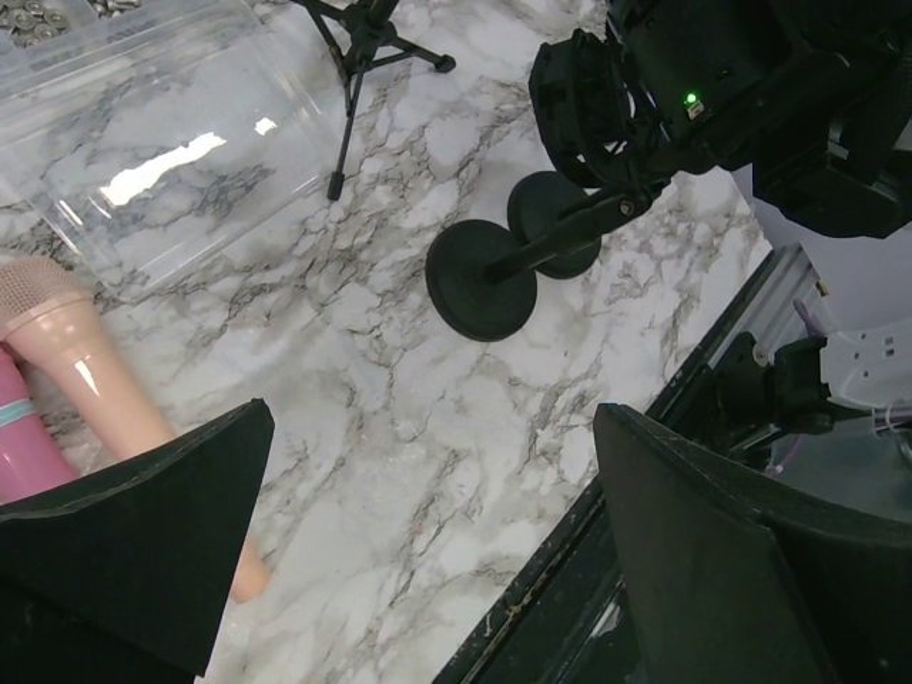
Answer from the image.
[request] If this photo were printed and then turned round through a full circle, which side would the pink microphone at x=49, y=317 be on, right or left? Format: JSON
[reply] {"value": "left"}
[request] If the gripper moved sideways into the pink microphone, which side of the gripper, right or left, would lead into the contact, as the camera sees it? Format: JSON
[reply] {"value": "left"}
